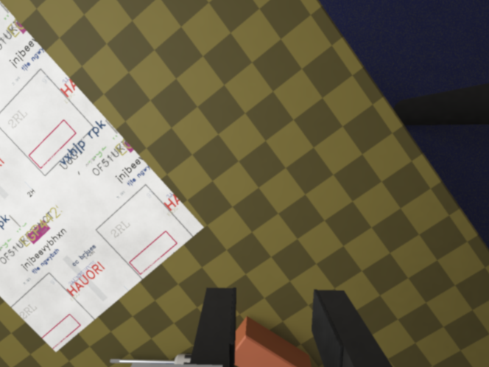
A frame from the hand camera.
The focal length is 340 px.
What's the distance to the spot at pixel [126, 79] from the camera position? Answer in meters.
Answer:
0.293 meters.
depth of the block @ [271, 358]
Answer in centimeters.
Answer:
29.4 centimeters.
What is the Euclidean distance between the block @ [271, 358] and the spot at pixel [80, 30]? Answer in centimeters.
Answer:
33.0 centimeters.
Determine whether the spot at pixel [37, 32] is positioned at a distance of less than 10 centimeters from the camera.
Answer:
No.
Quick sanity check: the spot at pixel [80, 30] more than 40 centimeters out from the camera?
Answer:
No.
